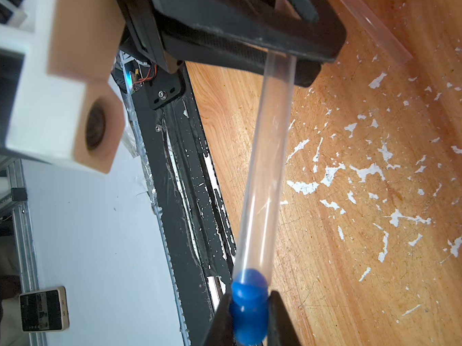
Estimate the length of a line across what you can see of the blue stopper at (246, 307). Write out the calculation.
Actual size ≈ 1.3 cm
Edges: (230, 308), (267, 307)
Size in pixels = √((267 - 230)² + (308 - 307)²) = 37 px
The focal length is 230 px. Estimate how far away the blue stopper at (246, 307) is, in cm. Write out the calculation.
Depth = focal length · actual size / size in pixels = 230 · 1.3 / 37 = 8.1 cm
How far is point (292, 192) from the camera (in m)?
0.291
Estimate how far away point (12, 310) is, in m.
0.613
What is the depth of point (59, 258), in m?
0.479
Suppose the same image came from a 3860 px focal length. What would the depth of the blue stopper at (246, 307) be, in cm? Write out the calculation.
Depth = focal length · actual size / size in pixels = 3860 · 1.3 / 37 = 135.6 cm
